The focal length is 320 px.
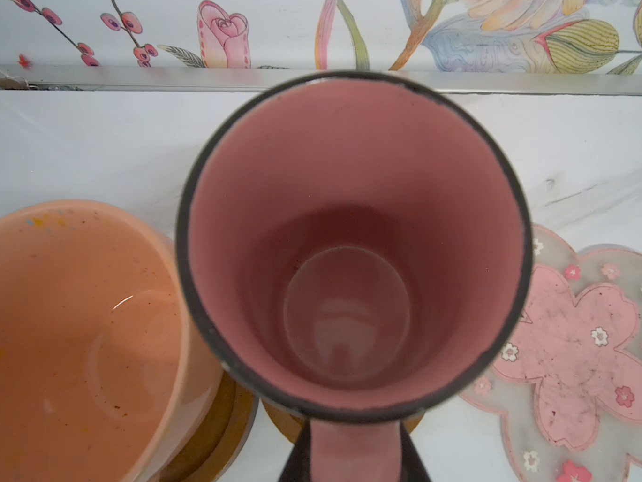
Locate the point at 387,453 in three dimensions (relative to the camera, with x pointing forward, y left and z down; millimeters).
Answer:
(68, -15, 45)

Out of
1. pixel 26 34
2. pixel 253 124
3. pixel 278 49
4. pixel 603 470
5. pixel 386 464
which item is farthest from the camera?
pixel 26 34

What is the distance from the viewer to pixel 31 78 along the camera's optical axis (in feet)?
1.13

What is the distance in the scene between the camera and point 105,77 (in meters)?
0.34

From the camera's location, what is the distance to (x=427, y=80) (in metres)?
0.28

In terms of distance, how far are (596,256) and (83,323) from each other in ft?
1.05

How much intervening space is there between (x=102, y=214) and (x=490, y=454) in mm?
223

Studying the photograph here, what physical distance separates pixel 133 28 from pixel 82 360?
264 mm

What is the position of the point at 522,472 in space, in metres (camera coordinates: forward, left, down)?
(0.158, -0.110, 0.118)

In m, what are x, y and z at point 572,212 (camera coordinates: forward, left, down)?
(0.206, -0.178, -0.018)

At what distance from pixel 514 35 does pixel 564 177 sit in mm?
126

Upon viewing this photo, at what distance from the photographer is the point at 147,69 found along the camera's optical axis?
33.3 centimetres

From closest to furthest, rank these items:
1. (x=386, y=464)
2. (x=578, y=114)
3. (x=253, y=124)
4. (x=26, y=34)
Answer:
1. (x=386, y=464)
2. (x=253, y=124)
3. (x=578, y=114)
4. (x=26, y=34)

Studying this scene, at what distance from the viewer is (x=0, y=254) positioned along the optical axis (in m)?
0.15

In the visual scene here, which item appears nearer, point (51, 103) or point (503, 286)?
point (503, 286)

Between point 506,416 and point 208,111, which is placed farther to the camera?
point 208,111

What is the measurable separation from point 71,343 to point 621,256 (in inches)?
13.40

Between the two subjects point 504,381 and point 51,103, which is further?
point 51,103

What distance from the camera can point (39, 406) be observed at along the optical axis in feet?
0.56

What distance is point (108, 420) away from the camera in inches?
7.30

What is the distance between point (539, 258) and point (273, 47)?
0.28 meters

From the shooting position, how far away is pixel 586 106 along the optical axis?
235 mm

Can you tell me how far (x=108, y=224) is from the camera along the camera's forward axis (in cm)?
14.9
